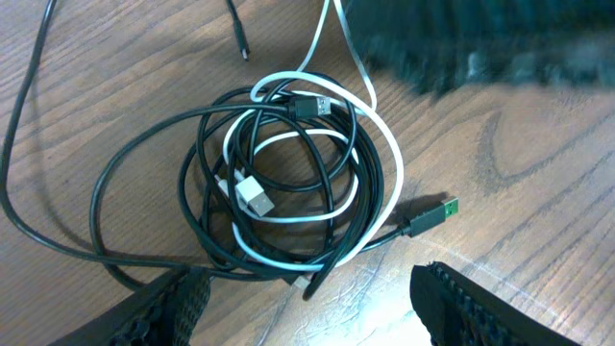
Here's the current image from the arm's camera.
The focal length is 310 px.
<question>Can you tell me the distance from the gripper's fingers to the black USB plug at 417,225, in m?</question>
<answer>0.125 m.</answer>
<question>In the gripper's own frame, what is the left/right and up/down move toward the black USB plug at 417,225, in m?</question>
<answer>Right: 0.069 m / down: 0.045 m.</answer>
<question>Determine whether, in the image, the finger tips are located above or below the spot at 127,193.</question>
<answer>Below.</answer>
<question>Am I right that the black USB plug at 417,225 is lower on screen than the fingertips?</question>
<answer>No.</answer>
